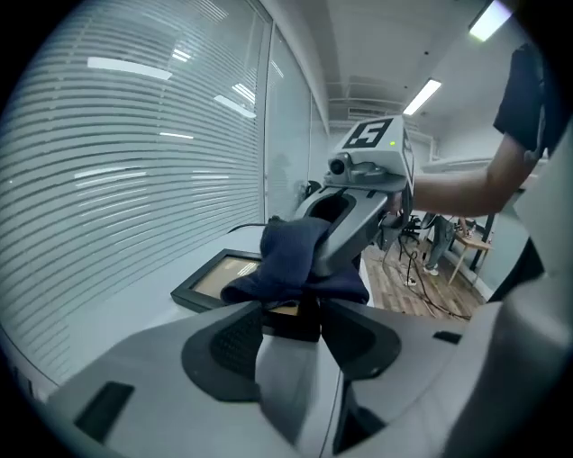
**Question:** Depth to the cloth seen at (295, 261), please.
**Answer:** 100 millimetres

**Question:** Less than 70 millimetres from the camera: is that where point (341, 171) is? Write 1 for yes and 0 for no.
**Answer:** 0

**Question:** Range to point (301, 180)?
**Answer:** 1408 millimetres

**Question:** I want the depth gap: how far behind point (322, 276) is point (351, 197)?
**Answer:** 26 millimetres

**Question:** If you stretched a string from the cloth seen at (295, 261) straight to point (204, 210), how long would it be?
**Answer:** 474 millimetres

**Question:** Is point (204, 210) nearer than 900 millimetres to the camera or not? Write 1 for yes and 0 for no.
**Answer:** 1

**Question:** Quick one: depth of point (350, 172)?
**Answer:** 143 millimetres

**Question:** What distance separates point (322, 276) from point (341, 171)?
**Answer:** 122 millimetres

